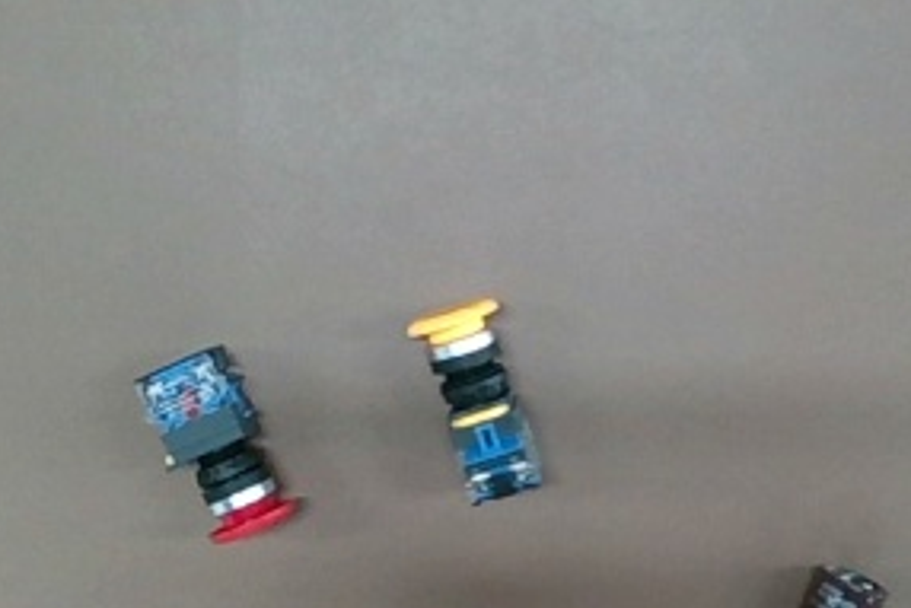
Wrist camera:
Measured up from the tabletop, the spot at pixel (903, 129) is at 0 mm.
